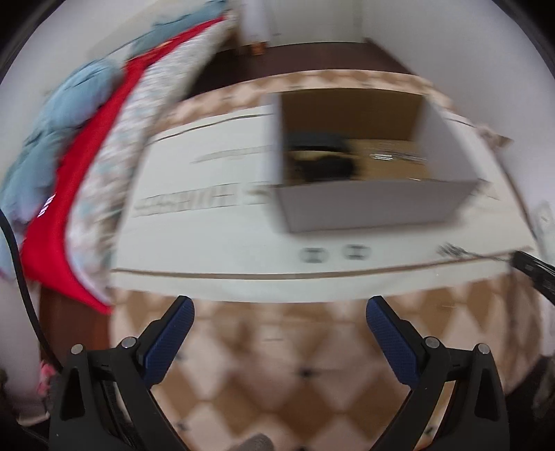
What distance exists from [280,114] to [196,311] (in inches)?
8.35

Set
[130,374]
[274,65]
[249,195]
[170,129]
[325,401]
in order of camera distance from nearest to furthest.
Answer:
[130,374]
[325,401]
[249,195]
[170,129]
[274,65]

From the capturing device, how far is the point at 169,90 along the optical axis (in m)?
0.432

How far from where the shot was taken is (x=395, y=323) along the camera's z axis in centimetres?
7.9

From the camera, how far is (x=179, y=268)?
0.197 metres

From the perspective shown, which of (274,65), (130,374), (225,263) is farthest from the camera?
(274,65)

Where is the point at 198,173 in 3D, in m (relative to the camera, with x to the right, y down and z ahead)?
(-0.100, -0.077, 0.244)

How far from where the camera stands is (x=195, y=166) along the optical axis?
0.250m

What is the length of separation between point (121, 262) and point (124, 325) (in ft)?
0.264

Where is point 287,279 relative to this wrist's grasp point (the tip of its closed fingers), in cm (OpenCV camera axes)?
(0.7, 0.2, 4.7)

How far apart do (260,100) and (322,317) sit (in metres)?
0.314

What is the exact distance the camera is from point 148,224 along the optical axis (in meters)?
0.228

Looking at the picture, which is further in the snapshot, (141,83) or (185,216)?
(141,83)

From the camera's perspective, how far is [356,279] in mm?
167

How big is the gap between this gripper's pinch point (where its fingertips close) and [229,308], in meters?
0.068

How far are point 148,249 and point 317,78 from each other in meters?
0.374

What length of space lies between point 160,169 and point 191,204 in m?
0.103

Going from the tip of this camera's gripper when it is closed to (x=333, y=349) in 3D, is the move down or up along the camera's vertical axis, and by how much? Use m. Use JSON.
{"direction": "down", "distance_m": 0.056}

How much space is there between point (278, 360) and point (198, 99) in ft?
1.415

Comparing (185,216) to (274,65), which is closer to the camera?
(185,216)

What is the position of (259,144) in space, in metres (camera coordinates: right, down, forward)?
(-0.023, -0.112, 0.245)

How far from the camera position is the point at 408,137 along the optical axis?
20.9 cm

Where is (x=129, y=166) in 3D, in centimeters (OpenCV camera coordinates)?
(-29.2, -13.4, 32.4)

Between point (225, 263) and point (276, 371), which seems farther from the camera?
point (225, 263)

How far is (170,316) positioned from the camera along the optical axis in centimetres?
8.4

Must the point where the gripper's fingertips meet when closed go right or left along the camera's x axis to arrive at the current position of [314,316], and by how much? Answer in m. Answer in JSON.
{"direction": "right", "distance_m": 0.029}

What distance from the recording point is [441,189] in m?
0.120
